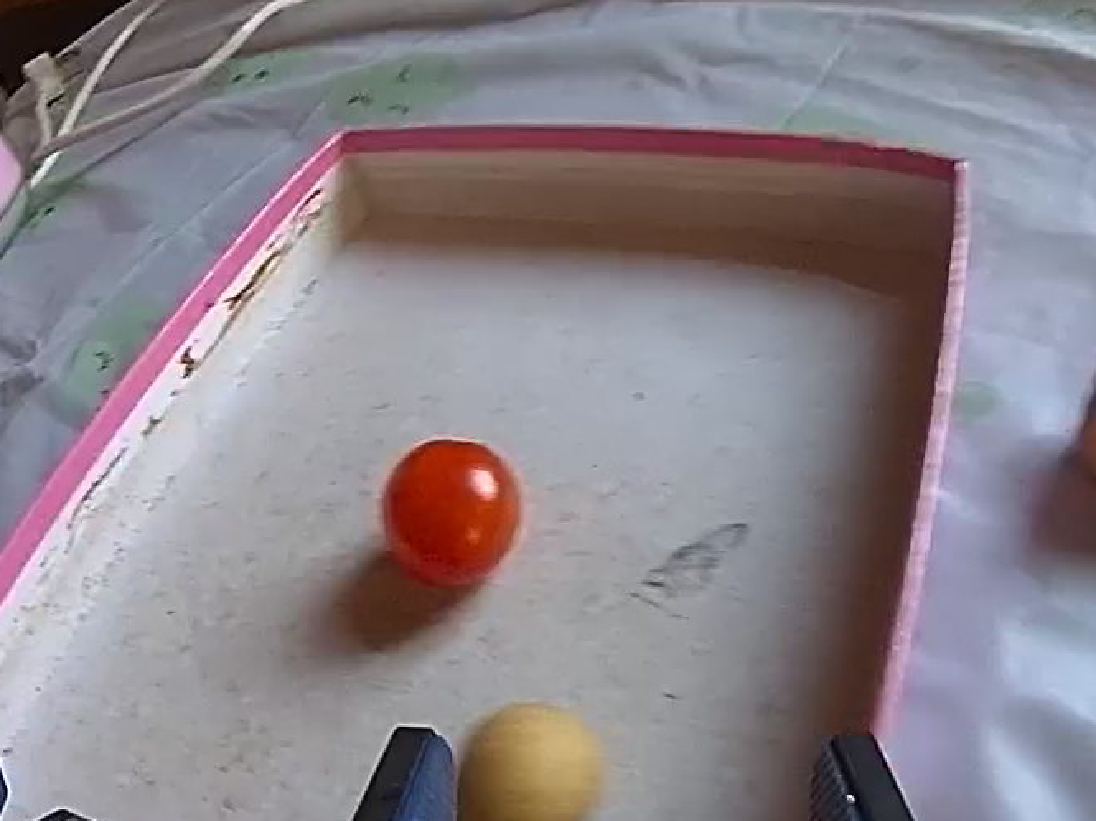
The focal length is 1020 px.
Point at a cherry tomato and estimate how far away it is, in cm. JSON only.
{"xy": [449, 508], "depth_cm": 19.6}
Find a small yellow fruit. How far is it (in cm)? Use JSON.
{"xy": [531, 762], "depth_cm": 16.2}
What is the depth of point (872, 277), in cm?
24.9
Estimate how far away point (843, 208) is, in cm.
25.2
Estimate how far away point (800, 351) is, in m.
0.238
